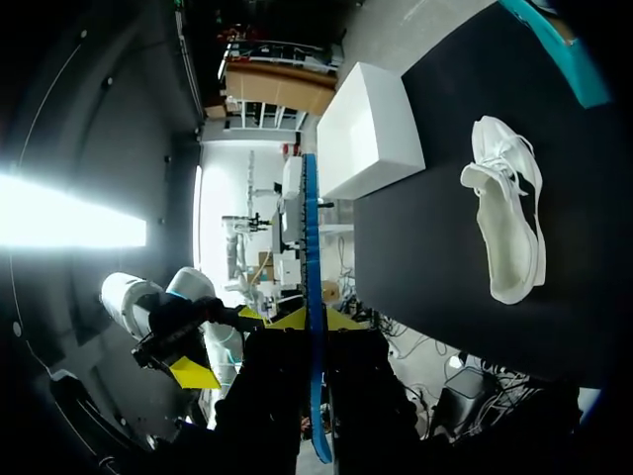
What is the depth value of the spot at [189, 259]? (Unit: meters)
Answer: 4.0
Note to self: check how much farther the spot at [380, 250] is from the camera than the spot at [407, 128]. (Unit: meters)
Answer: 0.2
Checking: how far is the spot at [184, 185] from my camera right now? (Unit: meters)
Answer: 3.9
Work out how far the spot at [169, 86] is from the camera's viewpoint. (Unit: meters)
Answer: 2.3
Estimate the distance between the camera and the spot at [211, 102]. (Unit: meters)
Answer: 3.5
